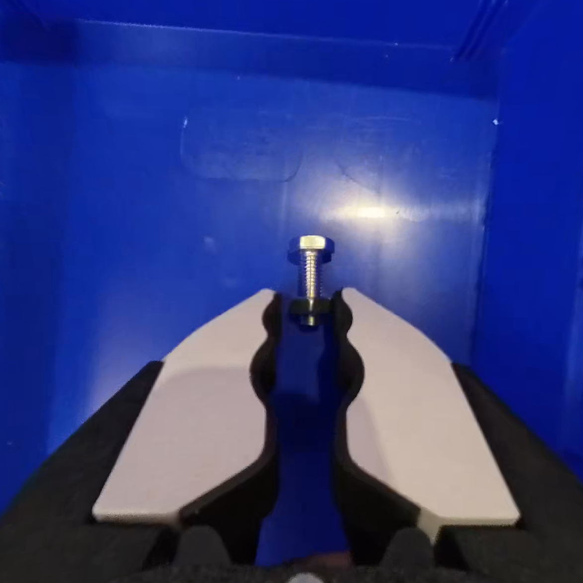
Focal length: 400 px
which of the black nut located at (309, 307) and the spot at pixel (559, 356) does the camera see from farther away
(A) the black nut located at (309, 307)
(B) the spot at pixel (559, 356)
(A) the black nut located at (309, 307)
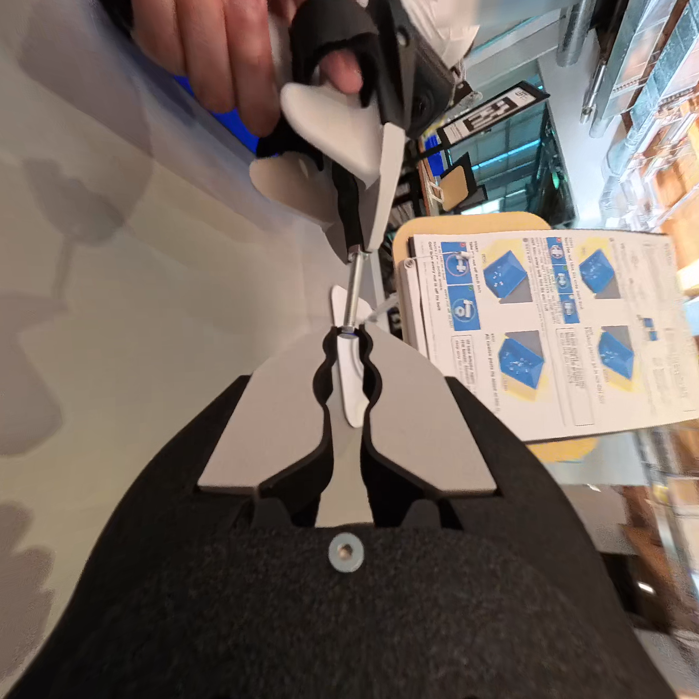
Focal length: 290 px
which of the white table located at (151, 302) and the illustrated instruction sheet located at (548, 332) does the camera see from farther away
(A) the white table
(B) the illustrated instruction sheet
(B) the illustrated instruction sheet
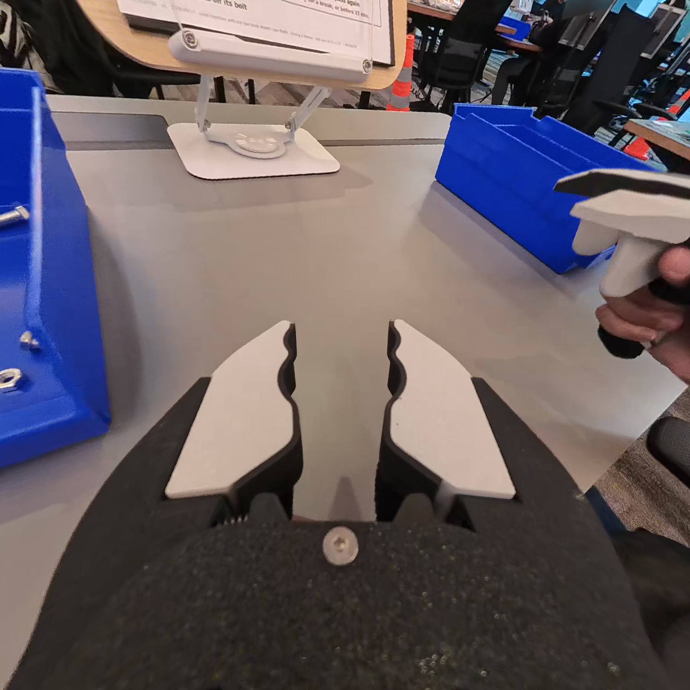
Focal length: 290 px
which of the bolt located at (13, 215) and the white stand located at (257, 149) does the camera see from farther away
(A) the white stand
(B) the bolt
(A) the white stand
